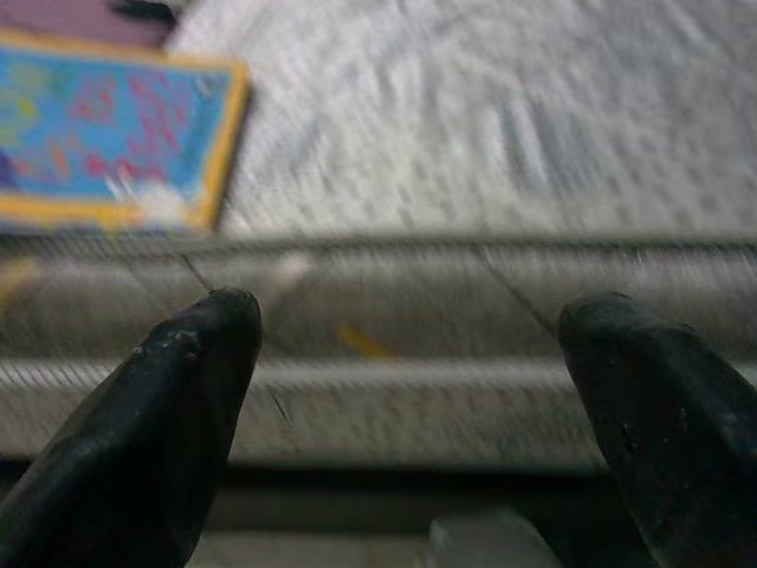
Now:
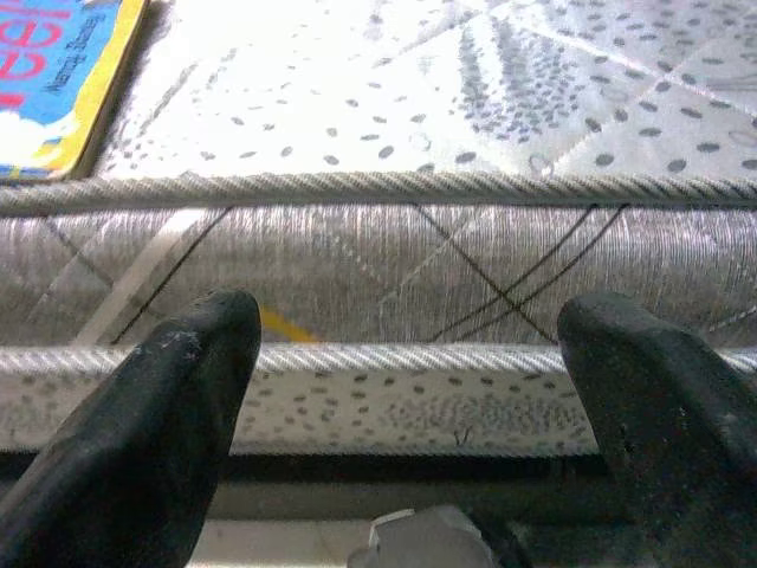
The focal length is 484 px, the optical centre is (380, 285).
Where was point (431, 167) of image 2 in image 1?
[485, 223]
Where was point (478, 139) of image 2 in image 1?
[521, 201]
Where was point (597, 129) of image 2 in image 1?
[618, 190]
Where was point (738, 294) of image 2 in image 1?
[737, 321]
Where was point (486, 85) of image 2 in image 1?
[526, 156]
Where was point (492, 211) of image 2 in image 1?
[535, 257]
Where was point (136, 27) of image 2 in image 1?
[238, 109]
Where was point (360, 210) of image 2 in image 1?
[430, 257]
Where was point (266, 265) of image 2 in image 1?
[356, 300]
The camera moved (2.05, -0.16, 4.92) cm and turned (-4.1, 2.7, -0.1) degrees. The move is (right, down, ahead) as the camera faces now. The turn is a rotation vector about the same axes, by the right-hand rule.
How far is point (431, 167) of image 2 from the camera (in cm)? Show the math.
In image 1: (485, 223)
Lens distortion: small
Without the rotation = (485, 223) rotated by (4.1, -2.7, 0.1) degrees = (463, 188)
Parallax in x = 463 - 431 = 32 px
Pixels from centre = 463 - 380 = 83 px
Depth = (focal length * move right - pixels from centre * move ahead) / parallax = (484 * 2.05 - 83 * 4.92) / 32 = (992.2 - 408.36) / 32 = 583.84 / 32 = 18.2 cm
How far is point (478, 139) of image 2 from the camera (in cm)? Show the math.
In image 1: (521, 201)
Lens distortion: small
Without the rotation = (521, 201) rotated by (4.1, -2.7, 0.1) degrees = (499, 166)
Parallax in y = 166 - 139 = 27 px
Pixels from centre = 166 - 285 = -119 px
Depth = (focal length * move down - pixels from centre * move ahead) / parallax = (484 * (-0.16) - (-119) * 4.92) / 27 = (-77.44 - (-585.48)) / 27 = 508.04 / 27 = 18.8 cm
